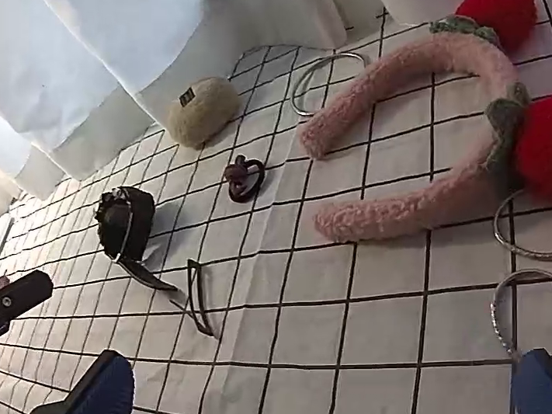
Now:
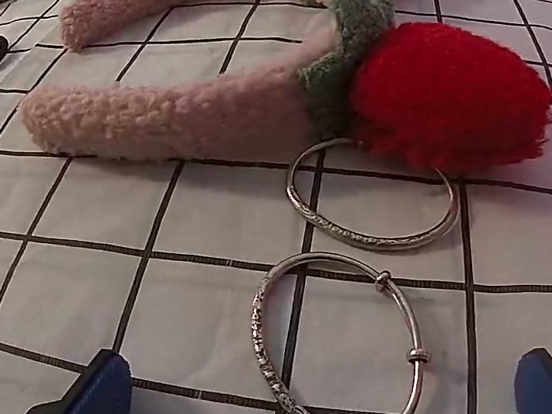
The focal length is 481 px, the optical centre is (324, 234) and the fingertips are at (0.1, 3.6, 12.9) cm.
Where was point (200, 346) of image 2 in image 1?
[466, 339]
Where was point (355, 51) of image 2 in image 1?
[509, 138]
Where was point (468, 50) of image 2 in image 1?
out of view
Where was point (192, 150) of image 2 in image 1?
[432, 224]
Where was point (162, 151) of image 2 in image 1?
[415, 229]
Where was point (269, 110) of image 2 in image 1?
[471, 191]
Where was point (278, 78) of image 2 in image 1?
[471, 172]
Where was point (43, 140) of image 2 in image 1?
[335, 238]
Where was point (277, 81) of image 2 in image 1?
[471, 174]
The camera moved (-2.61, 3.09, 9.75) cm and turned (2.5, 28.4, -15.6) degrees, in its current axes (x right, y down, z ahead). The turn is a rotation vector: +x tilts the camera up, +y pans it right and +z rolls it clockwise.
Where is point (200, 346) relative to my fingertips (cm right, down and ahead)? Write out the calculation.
In image 1: (466, 339)
Lens distortion: too large to triangulate
Estimated depth ~ 11.7 cm
Right of the camera ~ -3.1 cm
Down from the camera ~ 2.9 cm
From the fingertips = (right, down, depth) - fingertips = (-3.1, 2.9, 11.7) - (0.1, 3.6, 12.9) = (-3.2, -0.7, -1.2) cm
Would closing now pinch that exact spot? maybe
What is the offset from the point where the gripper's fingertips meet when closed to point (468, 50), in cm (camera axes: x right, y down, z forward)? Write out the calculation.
In image 1: out of view, so can't triangulate
Estimated depth ~ 13.5 cm
Right of the camera ~ 4.4 cm
Down from the camera ~ -5.7 cm
From the fingertips = (right, down, depth) - fingertips = (4.4, -5.7, 13.5) - (0.1, 3.6, 12.9) = (4.3, -9.3, 0.6) cm
Would closing now pinch that exact spot? no
